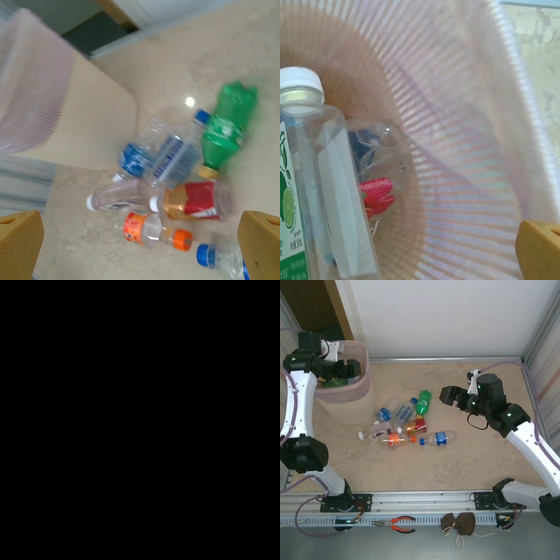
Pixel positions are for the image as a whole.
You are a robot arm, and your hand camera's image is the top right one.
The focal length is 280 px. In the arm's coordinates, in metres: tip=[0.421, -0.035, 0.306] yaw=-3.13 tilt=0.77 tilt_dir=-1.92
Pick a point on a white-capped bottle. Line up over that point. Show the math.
White-capped bottle: at (308, 206)
Where the gripper would land: (352, 221)
Offset right in the image ≈ -0.025 m
Offset up in the image ≈ 0.009 m
Image right, in the arm's axes = (cos(yaw), sin(yaw)) = (cos(-3.13), sin(-3.13)) = (-1.000, -0.012)
Image up, in the arm's axes = (-sin(yaw), cos(yaw)) = (0.012, -1.000)
Move = offset right × image right + offset up × image up = -0.025 × (-1.000, -0.012) + 0.009 × (0.012, -1.000) = (0.025, -0.009) m
Target = tip + move = (0.421, -0.035) + (0.025, -0.009) = (0.446, -0.044) m
Distance to move = √(0.025² + (-0.009)²) = 0.027 m
Lined up before moving (within 0.02 m)? 0.027 ≥ 0.02, so no
